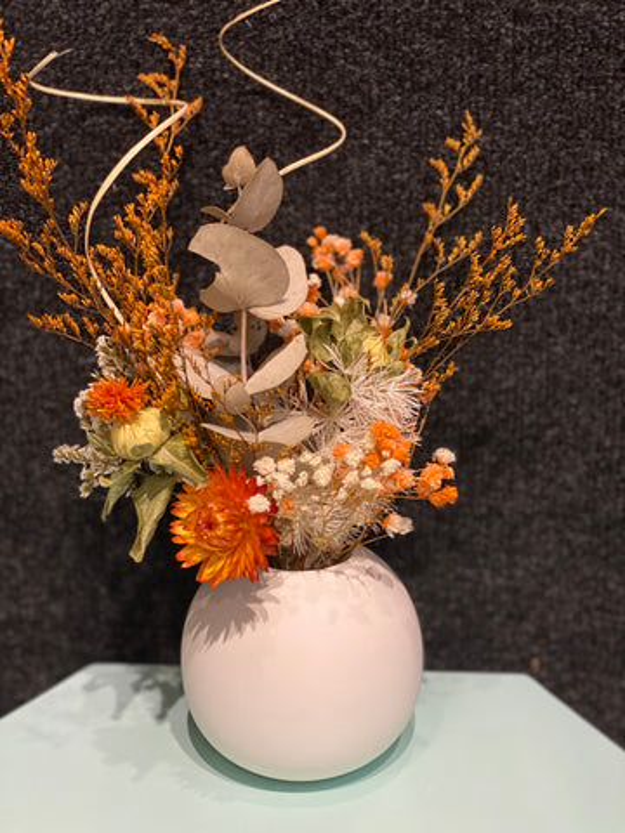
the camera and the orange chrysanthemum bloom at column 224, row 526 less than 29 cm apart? no
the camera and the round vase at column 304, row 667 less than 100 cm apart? yes
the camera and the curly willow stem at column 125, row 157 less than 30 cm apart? no
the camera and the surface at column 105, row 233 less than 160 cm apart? yes
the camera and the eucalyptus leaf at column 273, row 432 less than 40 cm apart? no
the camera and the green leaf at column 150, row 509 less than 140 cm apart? yes
